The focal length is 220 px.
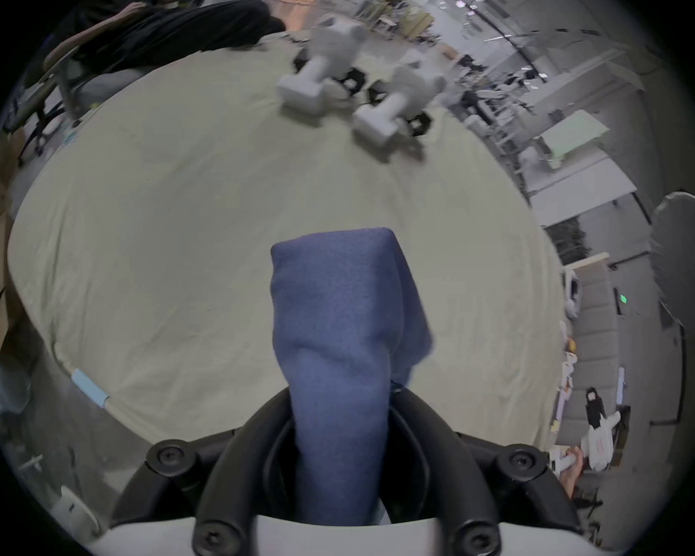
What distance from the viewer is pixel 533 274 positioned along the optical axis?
0.519 m

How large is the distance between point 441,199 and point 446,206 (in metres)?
0.016

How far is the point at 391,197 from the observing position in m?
0.290

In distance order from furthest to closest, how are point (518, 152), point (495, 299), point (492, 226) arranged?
1. point (518, 152)
2. point (492, 226)
3. point (495, 299)

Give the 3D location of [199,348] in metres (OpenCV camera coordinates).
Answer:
(-0.123, 0.058, 0.147)

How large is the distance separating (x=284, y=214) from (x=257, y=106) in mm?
199

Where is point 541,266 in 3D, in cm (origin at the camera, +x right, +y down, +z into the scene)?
(72.7, -4.8, 60.2)

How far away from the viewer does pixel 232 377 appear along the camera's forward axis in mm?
154

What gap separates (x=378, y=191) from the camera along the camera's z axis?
0.923ft

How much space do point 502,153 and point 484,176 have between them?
3628mm

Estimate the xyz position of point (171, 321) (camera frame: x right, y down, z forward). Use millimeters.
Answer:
(-148, 36, 142)

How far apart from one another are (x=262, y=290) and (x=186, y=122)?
0.832ft

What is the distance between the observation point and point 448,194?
1.209 feet

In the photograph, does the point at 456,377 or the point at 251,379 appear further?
the point at 456,377

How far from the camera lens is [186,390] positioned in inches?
5.17

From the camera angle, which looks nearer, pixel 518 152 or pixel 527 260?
pixel 527 260

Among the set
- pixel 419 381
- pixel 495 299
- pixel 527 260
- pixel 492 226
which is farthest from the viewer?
pixel 527 260

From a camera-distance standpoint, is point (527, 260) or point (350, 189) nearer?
point (350, 189)

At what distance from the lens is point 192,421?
0.125 metres

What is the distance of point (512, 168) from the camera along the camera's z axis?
2.776 meters

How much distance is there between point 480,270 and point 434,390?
0.232m

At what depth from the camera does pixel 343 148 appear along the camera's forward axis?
0.278 m

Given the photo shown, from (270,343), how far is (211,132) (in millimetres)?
262
